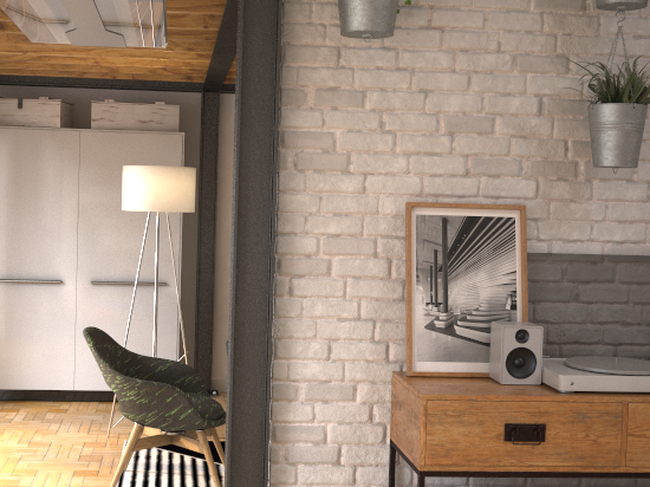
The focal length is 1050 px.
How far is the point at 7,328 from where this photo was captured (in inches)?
294

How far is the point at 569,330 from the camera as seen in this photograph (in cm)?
366

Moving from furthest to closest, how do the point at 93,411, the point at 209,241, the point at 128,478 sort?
1. the point at 209,241
2. the point at 93,411
3. the point at 128,478

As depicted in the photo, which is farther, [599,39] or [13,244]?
[13,244]

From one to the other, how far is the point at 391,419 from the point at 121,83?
16.7 feet

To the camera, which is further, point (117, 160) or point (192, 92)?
point (192, 92)

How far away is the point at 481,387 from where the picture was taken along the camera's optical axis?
10.9ft

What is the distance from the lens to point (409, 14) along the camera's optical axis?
356 centimetres

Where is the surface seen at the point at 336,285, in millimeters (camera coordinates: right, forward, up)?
(37, 3569, -143)

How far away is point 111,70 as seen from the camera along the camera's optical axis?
7.16 m

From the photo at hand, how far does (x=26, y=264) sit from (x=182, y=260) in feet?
4.16

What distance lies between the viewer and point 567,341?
3.66 metres

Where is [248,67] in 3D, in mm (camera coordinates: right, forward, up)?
(-253, 3454, 581)

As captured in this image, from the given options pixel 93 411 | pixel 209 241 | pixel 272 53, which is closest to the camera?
pixel 272 53

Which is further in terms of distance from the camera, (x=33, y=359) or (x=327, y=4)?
(x=33, y=359)

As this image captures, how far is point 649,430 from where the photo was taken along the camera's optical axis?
3.26 m

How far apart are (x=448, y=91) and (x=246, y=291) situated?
97 centimetres

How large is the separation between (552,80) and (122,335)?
470cm

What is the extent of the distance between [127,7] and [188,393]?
426cm

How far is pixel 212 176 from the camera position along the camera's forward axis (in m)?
8.11

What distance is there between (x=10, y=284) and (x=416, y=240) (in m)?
4.68

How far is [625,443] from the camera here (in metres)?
3.26

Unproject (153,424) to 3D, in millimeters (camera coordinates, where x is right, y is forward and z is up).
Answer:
(-871, 5264, -918)
